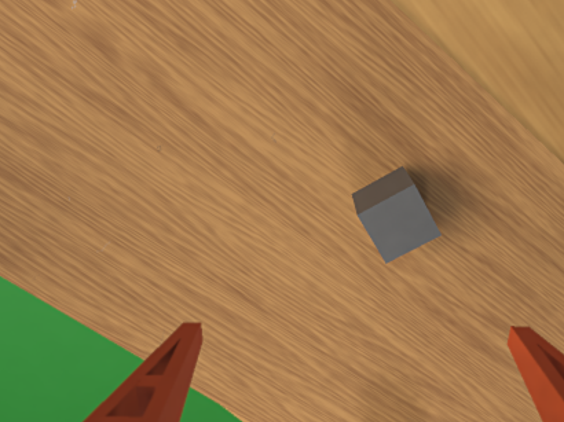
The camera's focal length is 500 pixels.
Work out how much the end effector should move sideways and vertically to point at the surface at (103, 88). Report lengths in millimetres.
left by 111, then up by 39

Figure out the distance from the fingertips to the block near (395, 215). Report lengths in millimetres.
113

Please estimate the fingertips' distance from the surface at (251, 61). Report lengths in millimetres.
153

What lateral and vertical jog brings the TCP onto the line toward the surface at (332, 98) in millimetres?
left by 3, then up by 34

